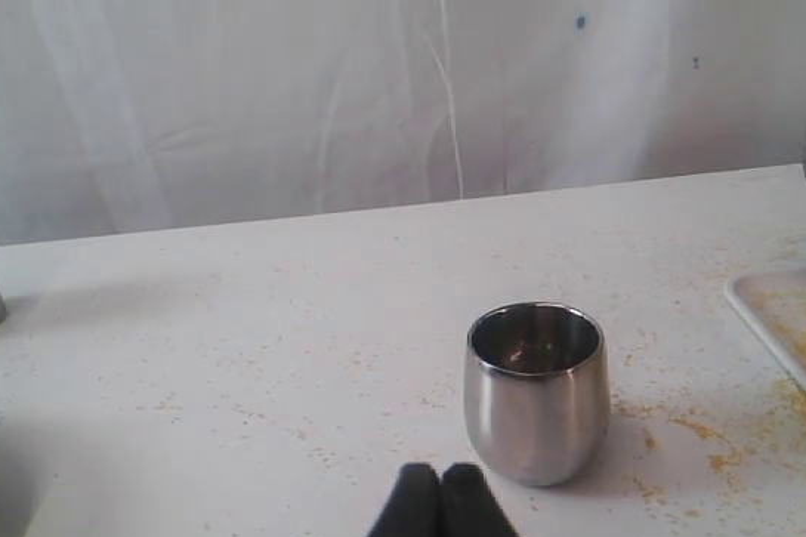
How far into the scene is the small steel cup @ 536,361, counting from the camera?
0.392 meters
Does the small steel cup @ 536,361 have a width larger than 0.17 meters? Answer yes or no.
no
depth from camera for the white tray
0.510 meters
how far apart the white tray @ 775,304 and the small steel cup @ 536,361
0.220 meters
